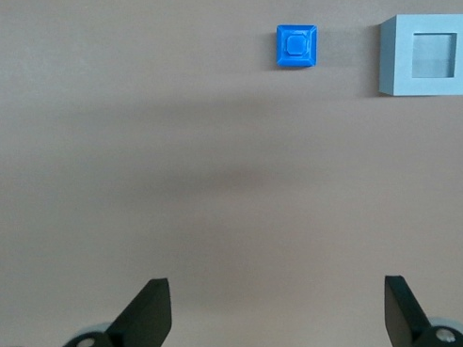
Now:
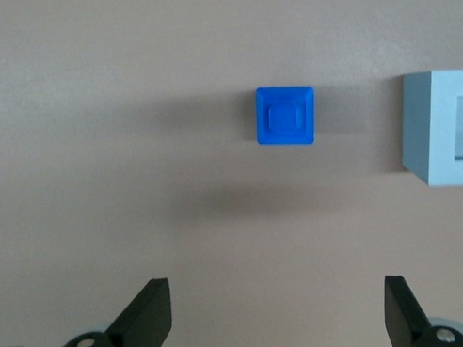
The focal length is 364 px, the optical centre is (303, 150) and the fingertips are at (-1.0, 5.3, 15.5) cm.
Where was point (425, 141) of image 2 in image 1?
[392, 65]
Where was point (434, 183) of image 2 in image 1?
[397, 93]
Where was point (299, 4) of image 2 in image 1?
out of view
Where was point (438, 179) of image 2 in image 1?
[400, 90]
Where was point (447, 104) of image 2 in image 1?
[407, 38]
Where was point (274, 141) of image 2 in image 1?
[289, 62]
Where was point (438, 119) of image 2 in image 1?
[400, 48]
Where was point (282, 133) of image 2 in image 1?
[295, 56]
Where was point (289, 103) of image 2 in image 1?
[300, 35]
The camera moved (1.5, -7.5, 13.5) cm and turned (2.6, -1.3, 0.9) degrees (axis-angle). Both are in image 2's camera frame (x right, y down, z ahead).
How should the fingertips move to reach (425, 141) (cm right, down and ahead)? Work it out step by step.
Same point in image 1: (392, 65)
Lens distortion: small
Without the rotation = (392, 65) rotated by (-2.6, 1.3, -0.9) degrees = (399, 80)
Shift in y = 80 - 141 = -61 px
Pixels from centre = 80 - 150 = -70 px
Depth = (focal length · move down - pixels from centre · move ahead) / shift = (364 · (-7.5) - (-70) · 13.5) / (-61) = (-2730 - (-945)) / (-61) = -1785 / (-61) = 29.3 cm
Right of the camera = (x - centre x) · depth / focal length = (425 - 303) · 29.3 / 364 = 9.8 cm
Down from the camera = (y - centre y) · depth / focal length = (141 - 150) · 29.3 / 364 = -0.7 cm
From the fingertips = (right, down, depth) - fingertips = (9.8, -0.7, 29.3) - (-1.0, 5.3, 15.5) = (10.8, -6.0, 13.8) cm
Between the fingers? no
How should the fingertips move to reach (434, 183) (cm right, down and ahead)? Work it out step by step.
Same point in image 1: (397, 93)
Lens distortion: small
Without the rotation = (397, 93) rotated by (-2.6, 1.3, -0.9) degrees = (404, 108)
Shift in y = 108 - 183 = -75 px
Pixels from centre = 108 - 150 = -42 px
Depth = (focal length · move down - pixels from centre · move ahead) / shift = (364 · (-7.5) - (-42) · 13.5) / (-75) = (-2730 - (-567)) / (-75) = -2163 / (-75) = 28.8 cm
Right of the camera = (x - centre x) · depth / focal length = (434 - 303) · 28.8 / 364 = 10.4 cm
Down from the camera = (y - centre y) · depth / focal length = (183 - 150) · 28.8 / 364 = 2.6 cm
From the fingertips = (right, down, depth) - fingertips = (10.4, 2.6, 28.8) - (-1.0, 5.3, 15.5) = (11.4, -2.7, 13.3) cm
Between the fingers? no
